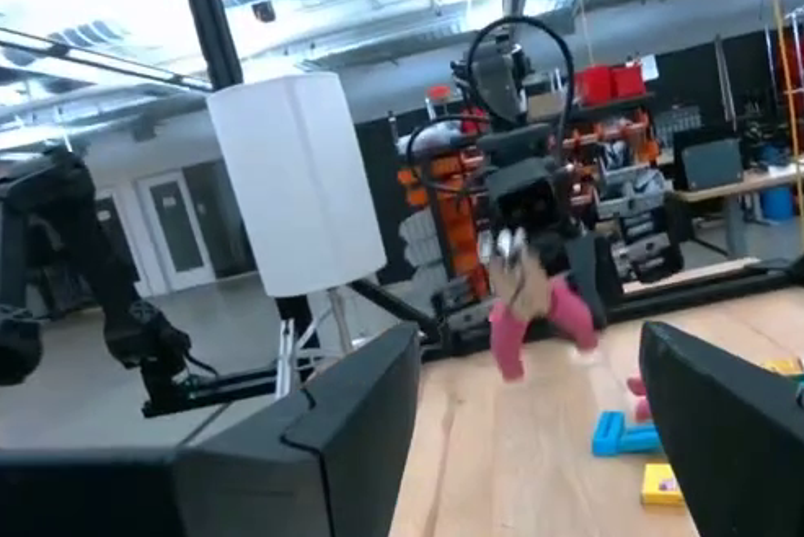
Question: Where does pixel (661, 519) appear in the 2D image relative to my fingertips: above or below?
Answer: Below

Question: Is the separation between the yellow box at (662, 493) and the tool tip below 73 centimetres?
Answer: Yes

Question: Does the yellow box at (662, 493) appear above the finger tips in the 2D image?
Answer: No

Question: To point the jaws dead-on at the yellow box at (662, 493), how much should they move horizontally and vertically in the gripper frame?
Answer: 12.3 centimetres right, 24.2 centimetres down

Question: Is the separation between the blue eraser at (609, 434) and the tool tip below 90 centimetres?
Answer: Yes

